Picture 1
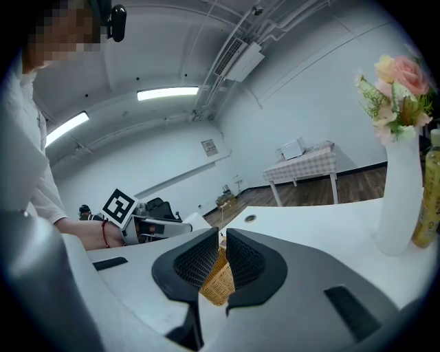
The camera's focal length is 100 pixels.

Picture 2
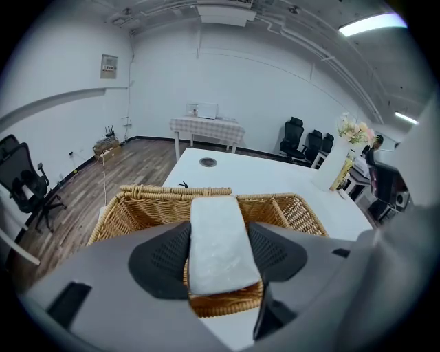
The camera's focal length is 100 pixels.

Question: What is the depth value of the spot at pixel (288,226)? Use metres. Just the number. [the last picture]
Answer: 0.12

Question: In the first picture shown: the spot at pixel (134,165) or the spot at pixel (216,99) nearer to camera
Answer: spot at pixel (134,165)

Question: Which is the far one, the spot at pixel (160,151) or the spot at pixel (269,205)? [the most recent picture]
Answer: spot at pixel (160,151)

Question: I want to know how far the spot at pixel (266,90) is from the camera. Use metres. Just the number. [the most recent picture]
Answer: 1.76

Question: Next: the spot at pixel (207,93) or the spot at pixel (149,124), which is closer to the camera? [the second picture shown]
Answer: spot at pixel (207,93)

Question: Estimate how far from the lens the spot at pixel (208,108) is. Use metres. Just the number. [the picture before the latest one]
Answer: 2.90

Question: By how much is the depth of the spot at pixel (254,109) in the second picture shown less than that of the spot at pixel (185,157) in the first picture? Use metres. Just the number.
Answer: 0.90

